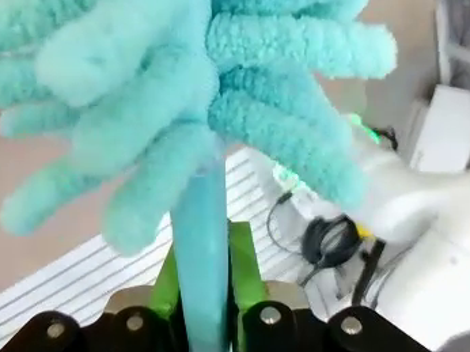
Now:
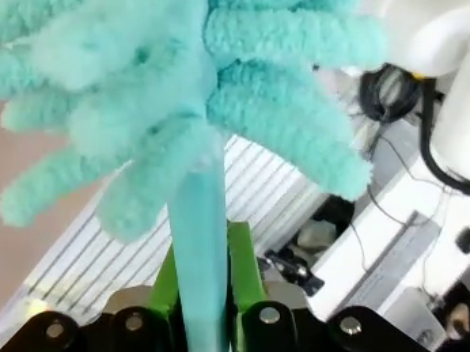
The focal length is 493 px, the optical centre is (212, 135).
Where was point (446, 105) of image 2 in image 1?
[398, 271]
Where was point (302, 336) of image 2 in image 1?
on the gripper
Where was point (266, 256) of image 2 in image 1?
out of view
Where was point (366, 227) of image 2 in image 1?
out of view
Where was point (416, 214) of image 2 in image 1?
out of view
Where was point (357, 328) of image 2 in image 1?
on the gripper
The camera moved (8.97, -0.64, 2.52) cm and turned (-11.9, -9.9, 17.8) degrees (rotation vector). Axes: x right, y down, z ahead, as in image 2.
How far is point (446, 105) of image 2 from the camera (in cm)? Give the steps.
Match in image 1: (398, 271)
Lens distortion: too large to triangulate
Depth by eye ≈ 50.8 cm
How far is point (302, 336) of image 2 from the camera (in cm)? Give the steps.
Match in image 1: it moves with the camera, so can't triangulate
Depth by eye ≈ 10.5 cm
